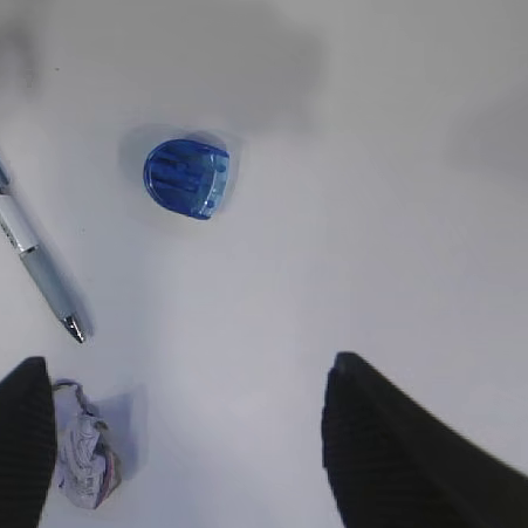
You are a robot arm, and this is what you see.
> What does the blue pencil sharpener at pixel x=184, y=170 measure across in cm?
4.2
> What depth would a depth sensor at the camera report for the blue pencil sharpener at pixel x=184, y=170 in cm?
28.2
